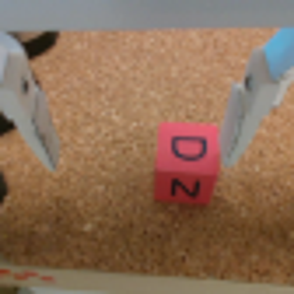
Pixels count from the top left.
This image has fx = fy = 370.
How about the pink block, does it exceed 0.8 inches across?
A: Yes
B: No
=> A
